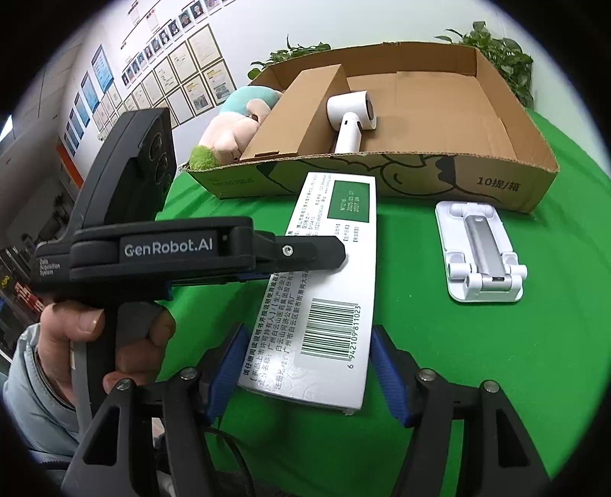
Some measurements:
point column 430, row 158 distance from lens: 0.154 meters.
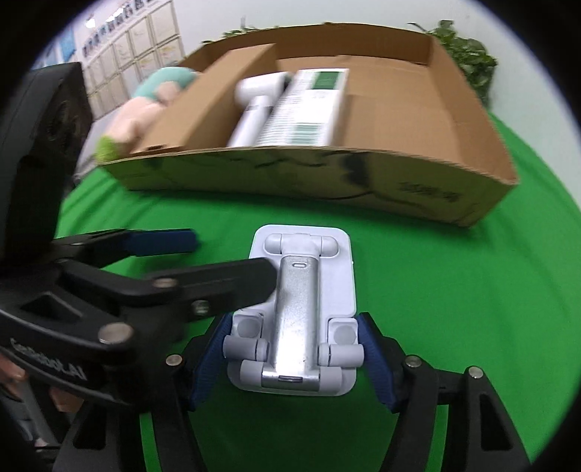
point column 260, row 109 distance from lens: 0.212 meters.
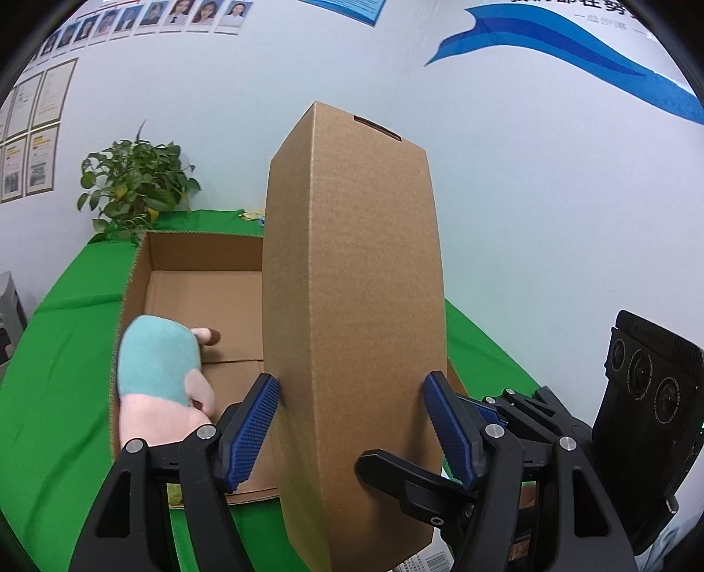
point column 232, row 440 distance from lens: 0.071 meters.
